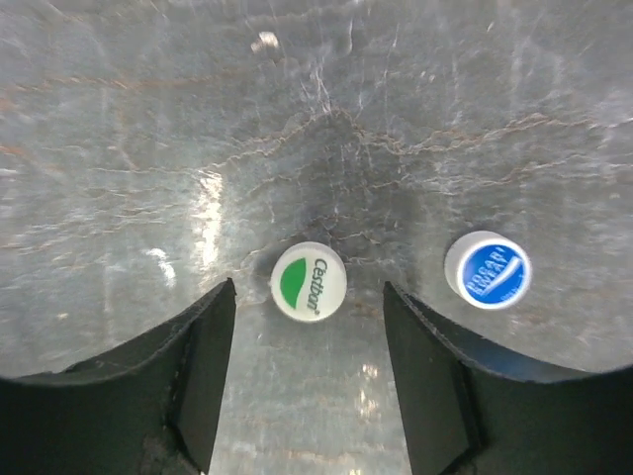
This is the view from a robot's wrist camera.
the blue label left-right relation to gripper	right
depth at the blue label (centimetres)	15.1
